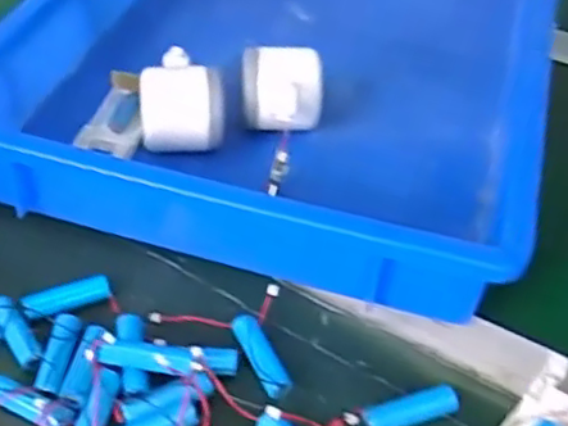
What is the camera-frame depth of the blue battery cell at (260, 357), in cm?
44.2
